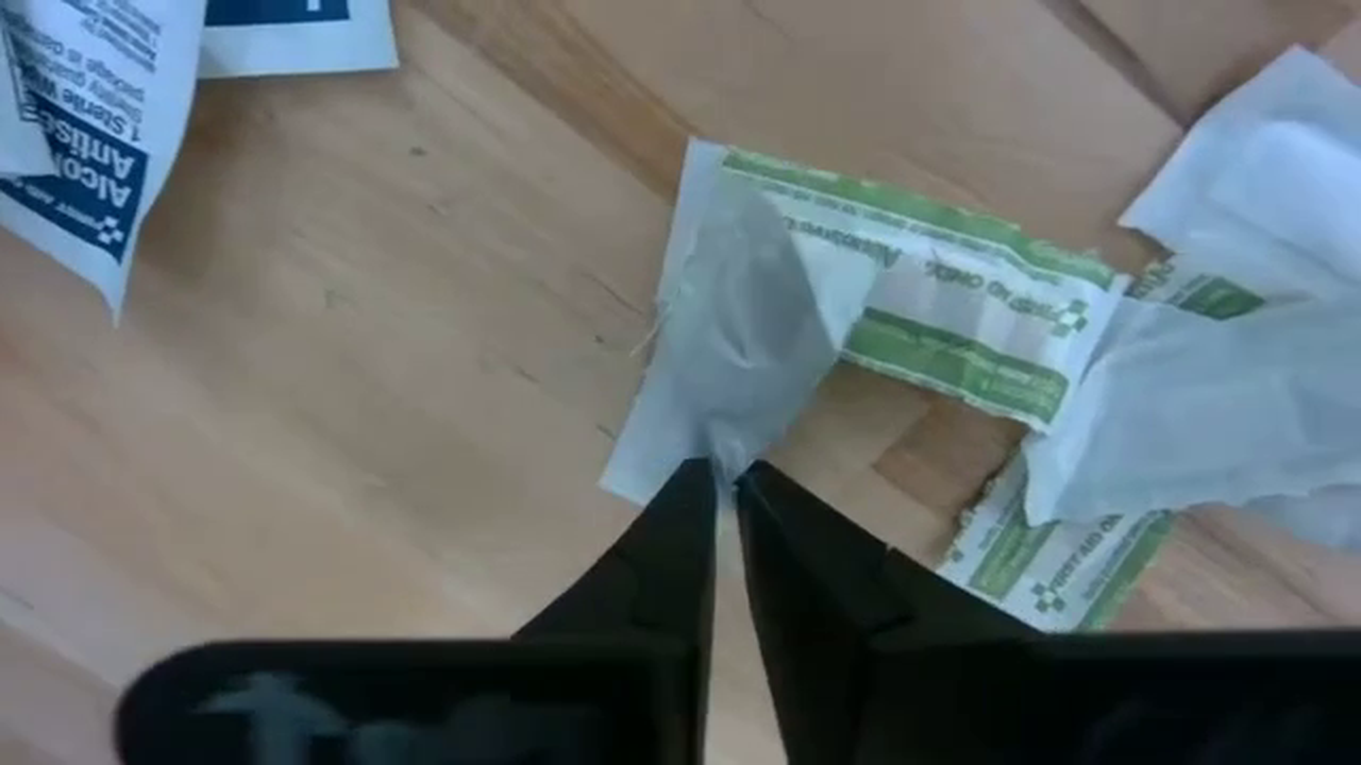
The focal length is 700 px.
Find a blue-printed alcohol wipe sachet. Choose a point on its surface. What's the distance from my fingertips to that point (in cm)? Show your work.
Where the fingertips would meet: pixel (744, 496), depth ≈ 10.9 cm
Blue-printed alcohol wipe sachet: pixel (266, 35), depth ≈ 8.7 cm
Forward = object depth - fingertip depth = 8.7 - 10.9 = -2.2 cm
Right of the fingertips ≈ -6.2 cm
Down from the fingertips ≈ -6.2 cm
Total distance = √(forward² + right² + down²) = √((-2.2)² + (-6.2)² + (-6.2)²) = 9.0 cm
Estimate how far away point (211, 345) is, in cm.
11.2
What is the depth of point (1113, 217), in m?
0.080
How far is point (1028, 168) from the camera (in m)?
0.080
